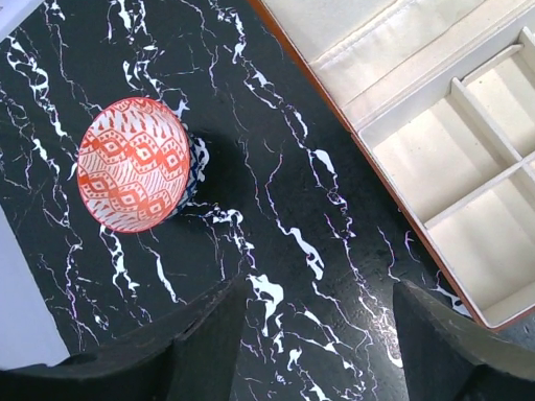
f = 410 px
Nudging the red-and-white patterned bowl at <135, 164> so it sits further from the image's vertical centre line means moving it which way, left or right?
left
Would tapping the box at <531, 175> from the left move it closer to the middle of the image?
no
